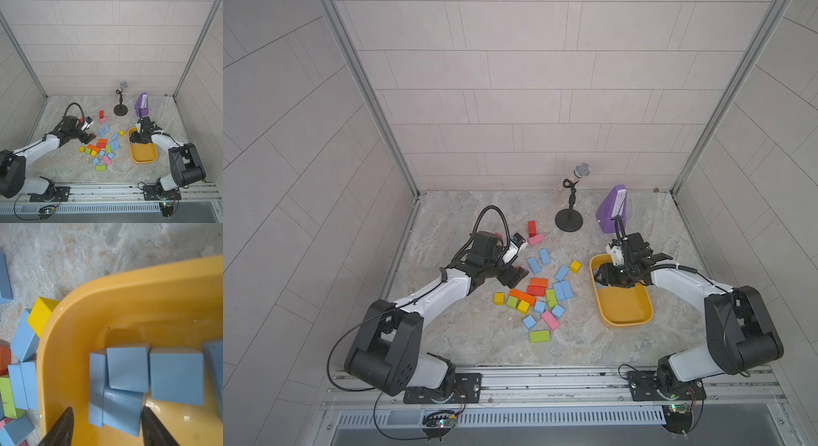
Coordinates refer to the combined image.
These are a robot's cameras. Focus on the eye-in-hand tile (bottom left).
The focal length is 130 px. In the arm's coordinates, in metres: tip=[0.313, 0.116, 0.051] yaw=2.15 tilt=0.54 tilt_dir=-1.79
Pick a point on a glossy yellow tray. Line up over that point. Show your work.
Glossy yellow tray: at (69, 315)
Spot straight below the gripper: (111, 407)
Gap right in the image ≈ -0.012 m
Gap up in the image ≈ 0.065 m
Image right, in the arm's axes = (cos(yaw), sin(yaw)) = (cos(2.15), sin(2.15)) = (-0.547, 0.837)
Image up, in the arm's axes = (-sin(yaw), cos(yaw)) = (-0.837, -0.547)
Move = gap right × image right + gap up × image up = -0.012 × (-0.547, 0.837) + 0.065 × (-0.837, -0.547) = (-0.048, -0.046) m
Goal = tip + move = (0.313, 0.116) + (-0.048, -0.046) = (0.265, 0.070) m
Distance to move = √((-0.048)² + (-0.046)²) = 0.066 m
Already lined up (within 0.02 m)? 0.066 ≥ 0.02, so no
